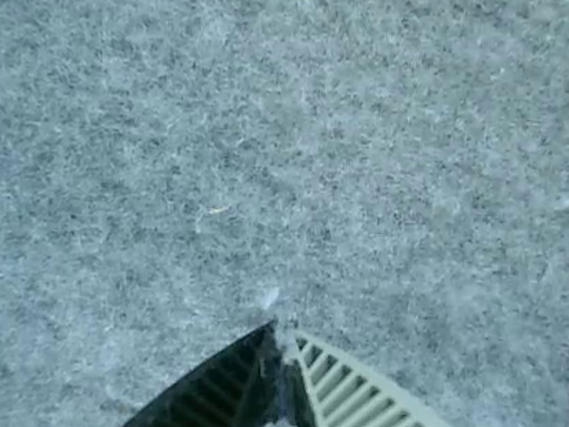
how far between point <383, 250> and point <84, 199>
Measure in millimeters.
76 millimeters.
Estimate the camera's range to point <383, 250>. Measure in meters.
0.155 meters.
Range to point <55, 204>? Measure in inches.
6.3 inches.
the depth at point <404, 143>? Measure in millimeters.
157 millimeters.
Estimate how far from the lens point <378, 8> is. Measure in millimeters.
160 millimeters.
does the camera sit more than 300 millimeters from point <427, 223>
Nope.
